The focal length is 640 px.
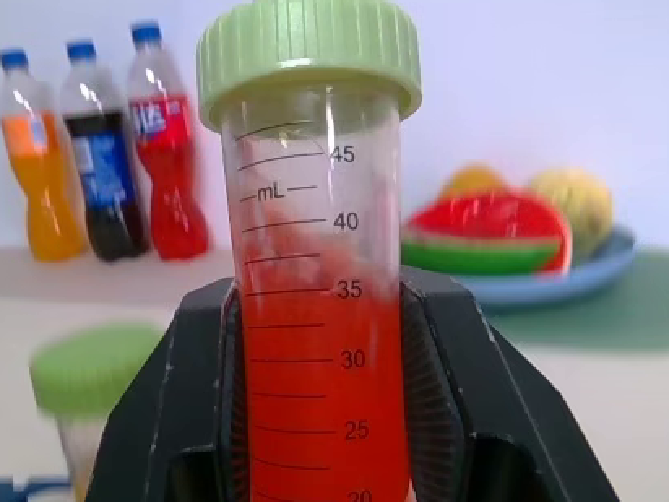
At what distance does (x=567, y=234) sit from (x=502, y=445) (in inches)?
17.15

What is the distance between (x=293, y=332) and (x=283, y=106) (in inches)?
1.20

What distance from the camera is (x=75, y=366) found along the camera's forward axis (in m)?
0.145

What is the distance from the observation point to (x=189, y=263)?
2.275ft

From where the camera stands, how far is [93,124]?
27.54 inches

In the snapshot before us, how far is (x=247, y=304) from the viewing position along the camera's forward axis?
0.094 meters

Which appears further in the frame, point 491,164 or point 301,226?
point 491,164

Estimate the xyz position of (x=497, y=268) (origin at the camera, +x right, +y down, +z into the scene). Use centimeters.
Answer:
(11.3, 1.3, 46.7)

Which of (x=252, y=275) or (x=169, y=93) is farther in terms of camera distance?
(x=169, y=93)

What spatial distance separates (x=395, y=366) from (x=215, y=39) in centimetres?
5.2

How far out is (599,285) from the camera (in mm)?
478

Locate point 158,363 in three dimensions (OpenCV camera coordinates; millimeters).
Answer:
(-21, 14, 76)

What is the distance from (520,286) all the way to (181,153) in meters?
0.399

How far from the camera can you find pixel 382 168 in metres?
0.092

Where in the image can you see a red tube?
[307,372]

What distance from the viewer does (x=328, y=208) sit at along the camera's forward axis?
0.087 meters

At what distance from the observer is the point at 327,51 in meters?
0.082

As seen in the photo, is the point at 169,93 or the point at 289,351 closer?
the point at 289,351
